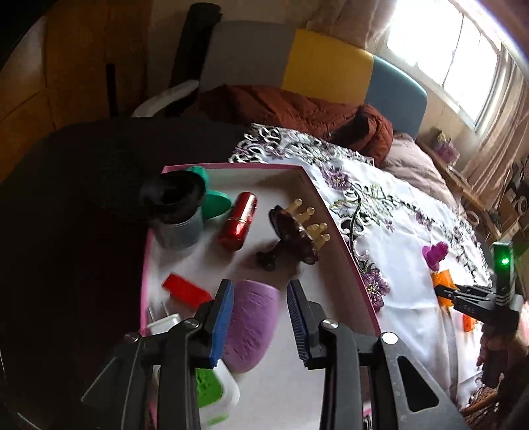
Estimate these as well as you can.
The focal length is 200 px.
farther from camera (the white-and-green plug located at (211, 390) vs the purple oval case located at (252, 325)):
the purple oval case
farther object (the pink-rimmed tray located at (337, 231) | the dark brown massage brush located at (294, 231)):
the pink-rimmed tray
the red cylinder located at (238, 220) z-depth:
20.1 cm
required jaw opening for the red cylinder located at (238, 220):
2.5 cm
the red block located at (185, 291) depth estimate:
13.9 cm
